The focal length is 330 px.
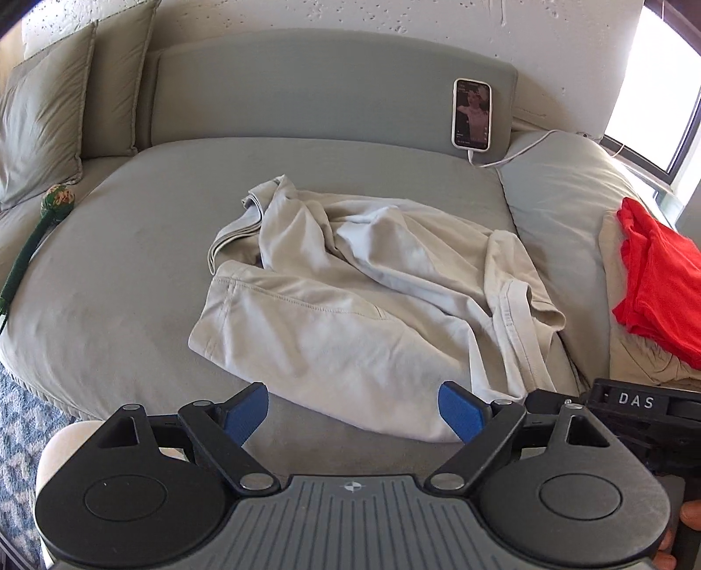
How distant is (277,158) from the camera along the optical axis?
1.698 ft

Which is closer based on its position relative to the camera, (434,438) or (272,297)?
(434,438)

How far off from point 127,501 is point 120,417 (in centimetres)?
4.2

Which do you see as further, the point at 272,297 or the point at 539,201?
the point at 539,201

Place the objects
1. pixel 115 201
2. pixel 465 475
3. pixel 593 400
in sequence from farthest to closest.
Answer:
pixel 115 201 → pixel 593 400 → pixel 465 475

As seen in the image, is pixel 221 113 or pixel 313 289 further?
pixel 221 113

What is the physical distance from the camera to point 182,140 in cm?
63.9

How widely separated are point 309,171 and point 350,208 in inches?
6.01

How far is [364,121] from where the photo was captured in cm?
59.6

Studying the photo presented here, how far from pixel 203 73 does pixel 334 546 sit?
86.5 cm

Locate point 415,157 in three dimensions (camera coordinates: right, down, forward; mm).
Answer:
(115, -282, 559)

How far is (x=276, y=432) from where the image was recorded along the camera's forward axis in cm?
22.6

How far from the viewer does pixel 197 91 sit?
1.908ft

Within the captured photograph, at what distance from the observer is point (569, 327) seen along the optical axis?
31.1 centimetres

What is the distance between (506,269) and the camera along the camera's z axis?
350 millimetres

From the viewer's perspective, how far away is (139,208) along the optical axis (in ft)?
1.35

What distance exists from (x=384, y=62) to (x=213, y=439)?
719 millimetres

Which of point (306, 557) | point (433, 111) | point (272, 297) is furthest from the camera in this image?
point (433, 111)

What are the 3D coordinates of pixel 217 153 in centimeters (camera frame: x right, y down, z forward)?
(-26.3, -29.9, 53.9)

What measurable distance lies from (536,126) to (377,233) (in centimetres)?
68.8

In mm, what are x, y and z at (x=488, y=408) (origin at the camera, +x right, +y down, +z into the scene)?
(46, 35, 102)

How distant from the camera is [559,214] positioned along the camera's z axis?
1.372 ft

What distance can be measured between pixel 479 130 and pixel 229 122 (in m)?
0.55
